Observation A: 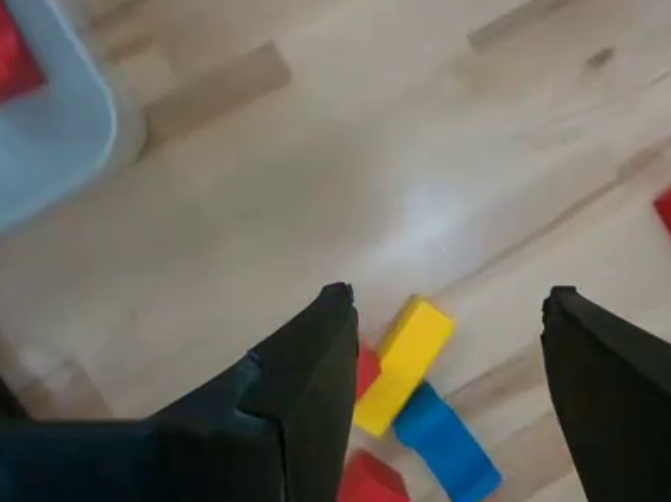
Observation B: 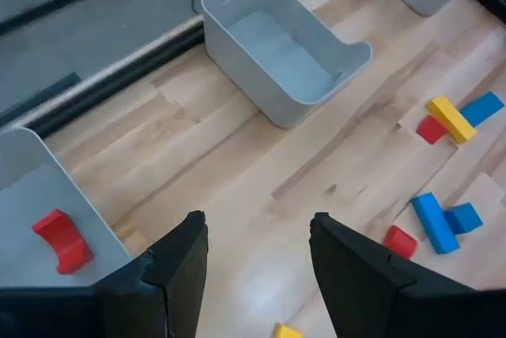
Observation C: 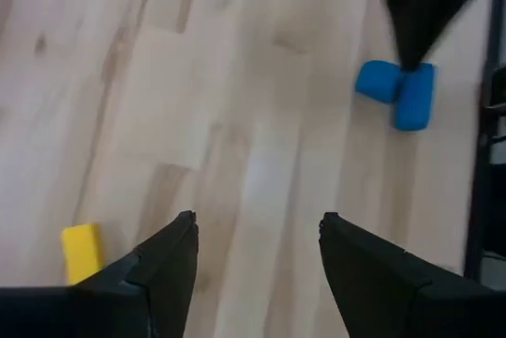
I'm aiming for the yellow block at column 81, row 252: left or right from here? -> left
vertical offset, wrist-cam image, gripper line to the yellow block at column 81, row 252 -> 9.3 cm down
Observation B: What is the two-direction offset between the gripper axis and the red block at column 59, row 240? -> 19.3 cm to the left / 12.1 cm down
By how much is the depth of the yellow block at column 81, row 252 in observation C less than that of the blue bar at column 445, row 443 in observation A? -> 5.3 cm
